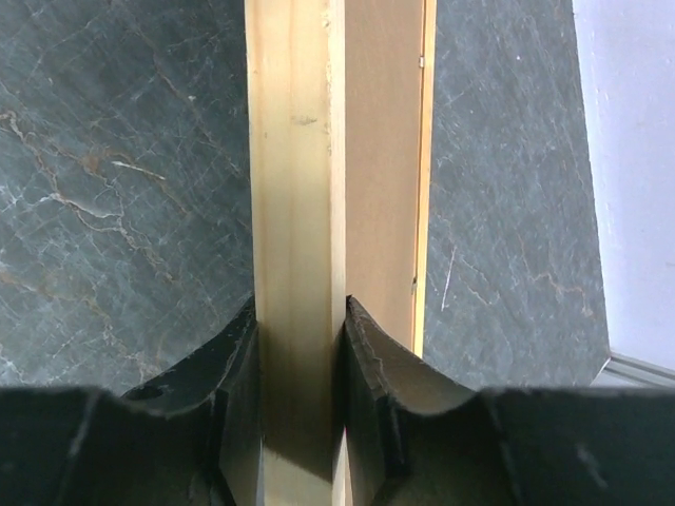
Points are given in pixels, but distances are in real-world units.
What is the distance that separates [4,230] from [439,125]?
0.36m

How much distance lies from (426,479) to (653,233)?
2.441 feet

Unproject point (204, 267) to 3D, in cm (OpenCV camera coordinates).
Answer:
(-9.5, 1.0, 31.8)

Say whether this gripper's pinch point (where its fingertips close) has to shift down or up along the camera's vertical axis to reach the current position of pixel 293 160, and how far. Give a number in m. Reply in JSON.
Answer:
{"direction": "up", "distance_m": 0.039}

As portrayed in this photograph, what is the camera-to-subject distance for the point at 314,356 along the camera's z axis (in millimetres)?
113

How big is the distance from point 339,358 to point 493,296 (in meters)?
0.47

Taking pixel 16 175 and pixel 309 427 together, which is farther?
pixel 16 175

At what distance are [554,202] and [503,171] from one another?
121 millimetres

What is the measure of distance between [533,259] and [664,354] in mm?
347

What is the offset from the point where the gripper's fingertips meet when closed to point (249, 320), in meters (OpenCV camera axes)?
(-0.011, 0.000, -0.034)

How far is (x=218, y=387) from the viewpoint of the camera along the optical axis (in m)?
0.07

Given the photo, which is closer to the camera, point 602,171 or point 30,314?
point 30,314

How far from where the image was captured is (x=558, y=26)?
54.3cm

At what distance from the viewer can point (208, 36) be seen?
296mm

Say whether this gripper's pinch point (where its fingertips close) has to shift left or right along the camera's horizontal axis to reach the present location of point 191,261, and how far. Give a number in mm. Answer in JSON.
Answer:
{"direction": "left", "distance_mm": 91}

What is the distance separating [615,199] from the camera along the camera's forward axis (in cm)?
67.0

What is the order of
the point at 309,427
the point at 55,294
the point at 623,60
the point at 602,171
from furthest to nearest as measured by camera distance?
the point at 602,171, the point at 623,60, the point at 55,294, the point at 309,427

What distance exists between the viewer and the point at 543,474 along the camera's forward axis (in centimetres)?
3.1

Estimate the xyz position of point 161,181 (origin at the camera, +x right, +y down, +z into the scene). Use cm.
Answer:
(-11.5, -4.6, 29.1)

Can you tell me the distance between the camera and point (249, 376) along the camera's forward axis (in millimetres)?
90

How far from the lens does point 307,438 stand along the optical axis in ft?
0.38

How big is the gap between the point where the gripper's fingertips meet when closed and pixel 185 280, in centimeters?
18.8

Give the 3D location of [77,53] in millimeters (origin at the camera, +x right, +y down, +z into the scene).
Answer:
(-149, -115, 251)

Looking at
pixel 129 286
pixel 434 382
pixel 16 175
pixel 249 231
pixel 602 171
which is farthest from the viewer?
pixel 602 171

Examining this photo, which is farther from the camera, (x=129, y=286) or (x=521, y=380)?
(x=521, y=380)

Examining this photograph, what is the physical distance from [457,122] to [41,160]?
0.36 metres

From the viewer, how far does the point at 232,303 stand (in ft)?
1.10
